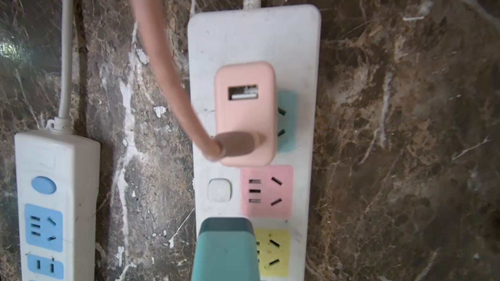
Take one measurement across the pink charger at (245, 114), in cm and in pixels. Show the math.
Real size ≈ 2.6 cm
Edge pixels: (215, 114), (277, 114)
Size in the image = 277 - 215 = 62 px
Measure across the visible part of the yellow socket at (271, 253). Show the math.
Real size ≈ 3.4 cm
Edge pixels: (271, 276), (272, 229)
Size in the image = √((272 - 271)² + (276 - 229)²) = 47 px
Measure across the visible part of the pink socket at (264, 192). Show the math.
Real size ≈ 3.4 cm
Edge pixels: (240, 192), (292, 192)
Size in the image = 292 - 240 = 52 px
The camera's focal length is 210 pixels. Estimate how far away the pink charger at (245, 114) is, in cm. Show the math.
Depth = focal length · real size / size in the image = 210 · 2.6 / 62 = 8.8 cm
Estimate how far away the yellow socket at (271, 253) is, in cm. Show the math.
Depth = focal length · real size / size in the image = 210 · 3.4 / 47 = 15.2 cm
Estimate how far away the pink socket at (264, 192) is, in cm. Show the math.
Depth = focal length · real size / size in the image = 210 · 3.4 / 52 = 13.7 cm
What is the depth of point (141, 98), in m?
0.170
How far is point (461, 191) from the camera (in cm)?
15.6
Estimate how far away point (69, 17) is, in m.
0.158
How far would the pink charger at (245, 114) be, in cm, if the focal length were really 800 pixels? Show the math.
Depth = focal length · real size / size in the image = 800 · 2.6 / 62 = 33.5 cm
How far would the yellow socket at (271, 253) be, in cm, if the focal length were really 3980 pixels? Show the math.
Depth = focal length · real size / size in the image = 3980 · 3.4 / 47 = 287.9 cm
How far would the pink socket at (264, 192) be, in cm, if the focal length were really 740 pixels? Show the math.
Depth = focal length · real size / size in the image = 740 · 3.4 / 52 = 48.4 cm
